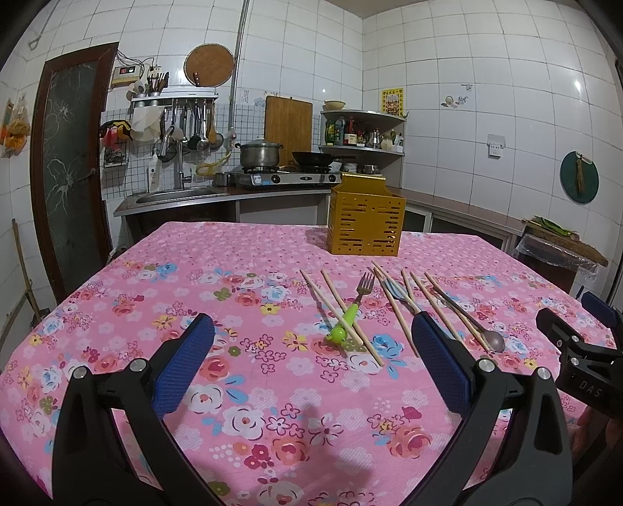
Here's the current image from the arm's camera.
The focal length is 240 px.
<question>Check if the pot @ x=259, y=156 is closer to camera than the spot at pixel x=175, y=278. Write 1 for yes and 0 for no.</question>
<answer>0</answer>
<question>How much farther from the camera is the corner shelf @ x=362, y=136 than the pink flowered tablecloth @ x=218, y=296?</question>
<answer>In this image, the corner shelf @ x=362, y=136 is behind the pink flowered tablecloth @ x=218, y=296 by roughly 159.7 centimeters.</answer>
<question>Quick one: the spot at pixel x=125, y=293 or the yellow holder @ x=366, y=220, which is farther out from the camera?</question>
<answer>Measured from the camera, the farther of the yellow holder @ x=366, y=220 and the spot at pixel x=125, y=293 is the yellow holder @ x=366, y=220.</answer>
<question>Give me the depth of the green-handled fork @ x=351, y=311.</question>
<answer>The green-handled fork @ x=351, y=311 lies at roughly 28.6 centimeters from the camera.</answer>
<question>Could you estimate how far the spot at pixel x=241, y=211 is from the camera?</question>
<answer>The z-distance from the camera to the spot at pixel x=241, y=211 is 121.3 centimeters.</answer>
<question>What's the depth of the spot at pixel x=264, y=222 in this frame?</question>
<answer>Measured from the camera, the spot at pixel x=264, y=222 is 133.3 centimeters away.</answer>
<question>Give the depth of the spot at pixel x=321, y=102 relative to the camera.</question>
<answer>Measured from the camera, the spot at pixel x=321, y=102 is 185.6 centimeters away.</answer>
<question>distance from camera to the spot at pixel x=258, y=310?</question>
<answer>The spot at pixel x=258, y=310 is at a depth of 29.9 centimeters.</answer>
